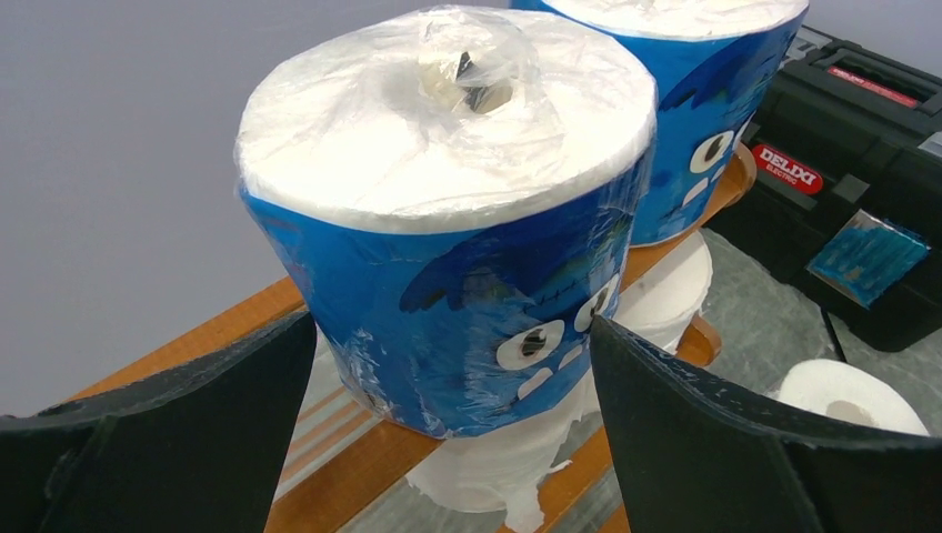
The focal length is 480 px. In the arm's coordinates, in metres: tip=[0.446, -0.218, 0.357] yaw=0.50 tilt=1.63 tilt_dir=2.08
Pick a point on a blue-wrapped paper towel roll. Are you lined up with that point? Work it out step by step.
Blue-wrapped paper towel roll: at (442, 147)
Spot straight below the gripper: (450, 325)
Error right in the picture: about 0.000 m
Error up in the picture: about 0.004 m
Picture right, in the arm's axes = (cos(yaw), sin(yaw)) = (cos(0.50), sin(0.50)) = (0.878, 0.479)
Picture up, in the arm's axes = (-sin(yaw), cos(yaw)) = (-0.479, 0.878)
Move = error right * picture right + error up * picture up = 0.000 * (0.878, 0.479) + 0.004 * (-0.479, 0.878) = (-0.002, 0.004) m
Goal = tip + move = (0.446, -0.218) + (-0.002, 0.004) = (0.444, -0.214) m
Distance to move = sqrt((-0.002)^2 + 0.004^2) = 0.004 m
Lined up (within 0.02 m)? 0.004 < 0.02, so yes
